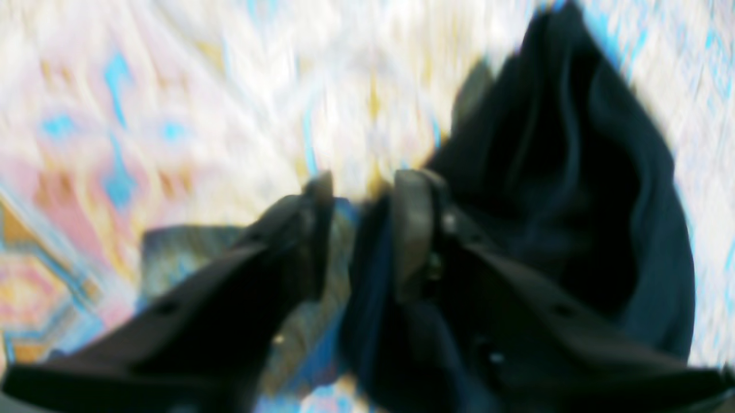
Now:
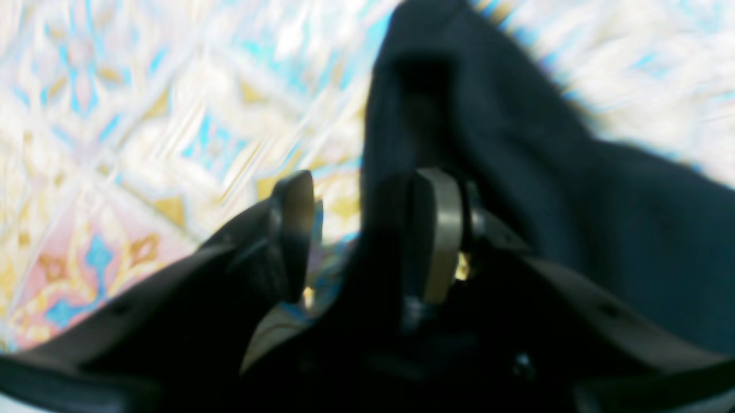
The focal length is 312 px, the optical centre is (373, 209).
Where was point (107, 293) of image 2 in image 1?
[124, 121]
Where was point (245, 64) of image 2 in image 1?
out of view
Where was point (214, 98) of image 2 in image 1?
out of view
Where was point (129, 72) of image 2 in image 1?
out of view
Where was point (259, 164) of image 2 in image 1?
[312, 39]
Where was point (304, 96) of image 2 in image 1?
out of view
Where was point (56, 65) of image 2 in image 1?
out of view
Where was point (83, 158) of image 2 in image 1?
out of view
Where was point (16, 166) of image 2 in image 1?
out of view
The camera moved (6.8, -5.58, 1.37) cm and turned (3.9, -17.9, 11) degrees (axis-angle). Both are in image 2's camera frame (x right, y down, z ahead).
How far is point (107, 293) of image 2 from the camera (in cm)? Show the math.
Same point in image 1: (124, 121)
Lens distortion: small
Corrected for the turn = (124, 121) rotated by (-3.9, 17.9, -11) degrees = (249, 188)
Parallax in x = 249 - 107 = 142 px
Pixels from centre = 249 - 373 = -124 px
Depth = (focal length * move right - pixels from centre * move ahead) / parallax = (312 * 6.8 - (-124) * 1.37) / 142 = (2121.6 - (-169.88)) / 142 = 2291.48 / 142 = 16.1 cm
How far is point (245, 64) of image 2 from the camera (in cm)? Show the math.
Same point in image 1: out of view, so can't triangulate
Depth ≈ 17.7 cm
